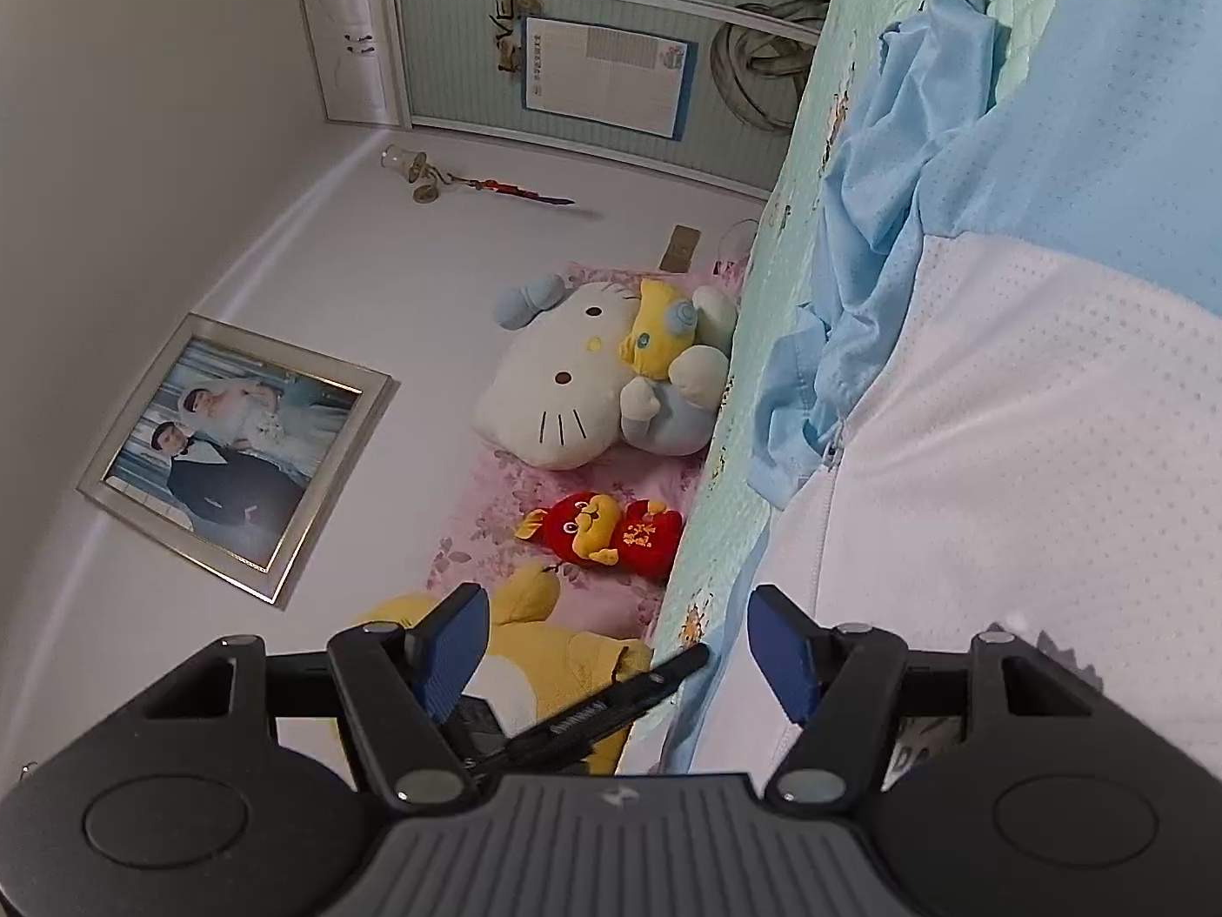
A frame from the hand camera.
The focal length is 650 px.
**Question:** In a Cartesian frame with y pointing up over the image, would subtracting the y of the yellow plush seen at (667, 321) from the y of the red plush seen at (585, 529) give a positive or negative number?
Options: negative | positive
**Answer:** negative

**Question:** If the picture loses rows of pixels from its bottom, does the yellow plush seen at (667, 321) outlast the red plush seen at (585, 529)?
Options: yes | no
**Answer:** yes

